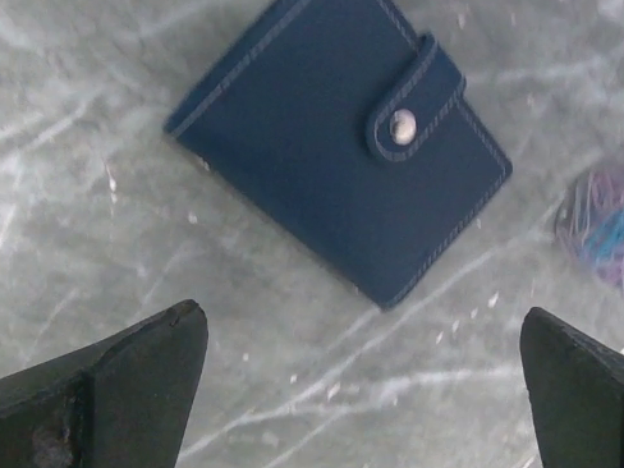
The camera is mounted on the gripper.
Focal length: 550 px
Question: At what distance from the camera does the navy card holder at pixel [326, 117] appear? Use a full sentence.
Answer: In camera coordinates, the navy card holder at pixel [326, 117] has a depth of 17.6 centimetres.

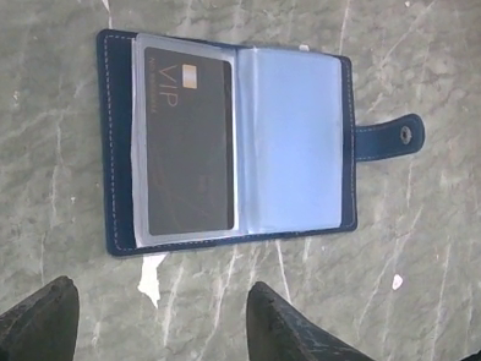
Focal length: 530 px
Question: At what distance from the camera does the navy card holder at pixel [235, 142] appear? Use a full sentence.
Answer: In camera coordinates, the navy card holder at pixel [235, 142] has a depth of 26.9 centimetres.

